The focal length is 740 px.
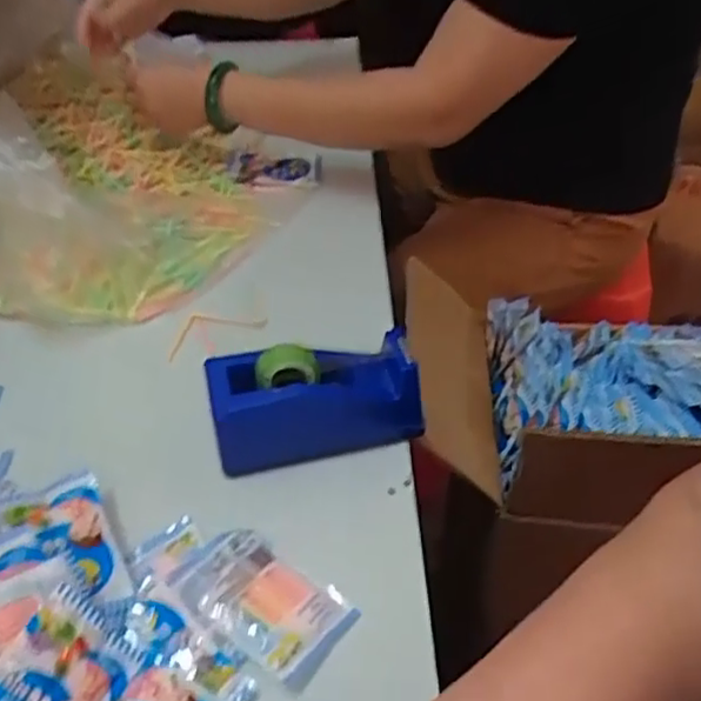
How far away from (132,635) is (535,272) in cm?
61.8

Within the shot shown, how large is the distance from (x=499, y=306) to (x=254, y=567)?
0.418m

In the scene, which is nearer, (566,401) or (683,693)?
(683,693)

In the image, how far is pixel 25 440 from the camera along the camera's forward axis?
2.029 ft

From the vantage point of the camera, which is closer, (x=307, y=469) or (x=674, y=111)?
(x=307, y=469)

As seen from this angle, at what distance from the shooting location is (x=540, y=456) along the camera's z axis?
54.3 centimetres

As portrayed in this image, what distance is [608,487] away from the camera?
569 millimetres

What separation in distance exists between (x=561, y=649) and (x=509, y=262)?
0.583 metres

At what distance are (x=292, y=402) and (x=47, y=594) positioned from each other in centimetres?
18.3

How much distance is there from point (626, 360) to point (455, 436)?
187 mm

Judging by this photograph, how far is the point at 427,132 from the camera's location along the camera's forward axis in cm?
69.6

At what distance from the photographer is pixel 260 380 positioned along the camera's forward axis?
507mm

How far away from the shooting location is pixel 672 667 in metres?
0.332

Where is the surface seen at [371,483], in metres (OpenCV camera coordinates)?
(0.015, 0.096, 0.536)

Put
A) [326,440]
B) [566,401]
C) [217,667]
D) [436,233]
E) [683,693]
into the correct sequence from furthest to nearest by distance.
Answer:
1. [436,233]
2. [566,401]
3. [326,440]
4. [217,667]
5. [683,693]

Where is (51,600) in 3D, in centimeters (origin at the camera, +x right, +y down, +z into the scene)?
(-16.0, 13.3, 40.1)

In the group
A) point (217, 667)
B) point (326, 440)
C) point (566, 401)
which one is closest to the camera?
point (217, 667)

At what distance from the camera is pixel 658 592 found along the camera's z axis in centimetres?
34.3

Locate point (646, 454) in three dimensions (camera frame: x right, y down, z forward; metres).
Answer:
(0.214, 0.075, 0.535)

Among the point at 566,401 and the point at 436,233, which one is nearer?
the point at 566,401

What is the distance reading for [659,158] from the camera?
106.3cm

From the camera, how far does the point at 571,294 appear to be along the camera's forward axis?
92.2 cm
